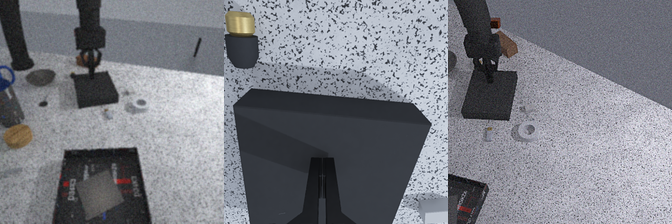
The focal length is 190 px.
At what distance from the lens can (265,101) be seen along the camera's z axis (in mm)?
131

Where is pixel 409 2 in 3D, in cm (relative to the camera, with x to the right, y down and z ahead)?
(4.6, -7.0, 12.7)

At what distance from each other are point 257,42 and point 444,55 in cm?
13.0

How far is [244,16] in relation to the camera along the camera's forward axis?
0.112 meters

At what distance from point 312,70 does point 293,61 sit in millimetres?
16

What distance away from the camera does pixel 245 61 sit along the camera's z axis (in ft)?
0.399

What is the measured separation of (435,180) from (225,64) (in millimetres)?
217

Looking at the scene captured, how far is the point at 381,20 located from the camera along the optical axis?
0.131m

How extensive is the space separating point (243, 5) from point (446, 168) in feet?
0.715

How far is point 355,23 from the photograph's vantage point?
0.430ft

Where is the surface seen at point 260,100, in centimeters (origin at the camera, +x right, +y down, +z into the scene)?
(-5.3, -0.8, 13.1)

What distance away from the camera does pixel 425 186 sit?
0.202 m

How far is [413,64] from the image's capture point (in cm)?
14.5

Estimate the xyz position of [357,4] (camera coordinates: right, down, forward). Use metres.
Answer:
(0.013, -0.070, 0.126)

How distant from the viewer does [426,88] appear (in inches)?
6.04

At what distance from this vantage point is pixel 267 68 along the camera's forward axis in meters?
0.143
